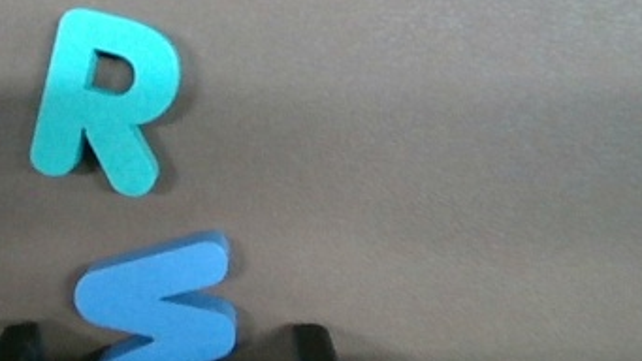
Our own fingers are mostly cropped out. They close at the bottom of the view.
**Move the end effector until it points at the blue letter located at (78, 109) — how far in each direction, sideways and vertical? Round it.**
left: 2 cm and up: 6 cm

